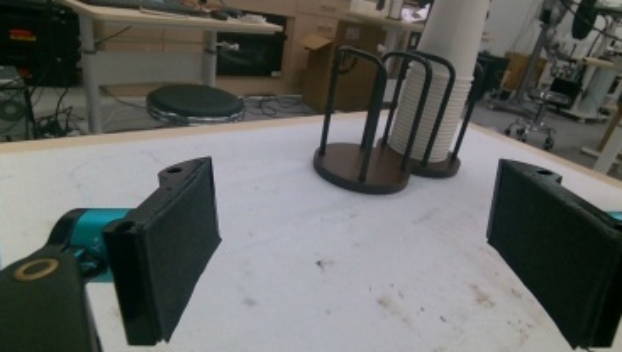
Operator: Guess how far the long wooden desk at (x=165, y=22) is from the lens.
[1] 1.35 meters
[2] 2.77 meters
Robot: [1] 1.35 meters
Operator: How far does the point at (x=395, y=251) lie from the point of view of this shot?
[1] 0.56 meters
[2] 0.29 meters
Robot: [2] 0.29 meters
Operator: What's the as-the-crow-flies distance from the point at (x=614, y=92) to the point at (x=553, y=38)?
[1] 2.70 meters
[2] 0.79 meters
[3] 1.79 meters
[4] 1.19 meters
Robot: [2] 0.79 meters
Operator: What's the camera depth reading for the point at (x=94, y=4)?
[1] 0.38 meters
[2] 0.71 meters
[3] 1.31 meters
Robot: [3] 1.31 meters
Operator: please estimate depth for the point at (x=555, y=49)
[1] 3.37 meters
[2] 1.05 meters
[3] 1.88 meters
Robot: [1] 3.37 meters
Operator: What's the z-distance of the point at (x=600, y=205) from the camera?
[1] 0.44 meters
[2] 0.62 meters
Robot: [1] 0.44 meters
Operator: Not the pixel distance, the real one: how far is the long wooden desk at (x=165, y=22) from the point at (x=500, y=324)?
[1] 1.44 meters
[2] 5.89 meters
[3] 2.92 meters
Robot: [1] 1.44 meters
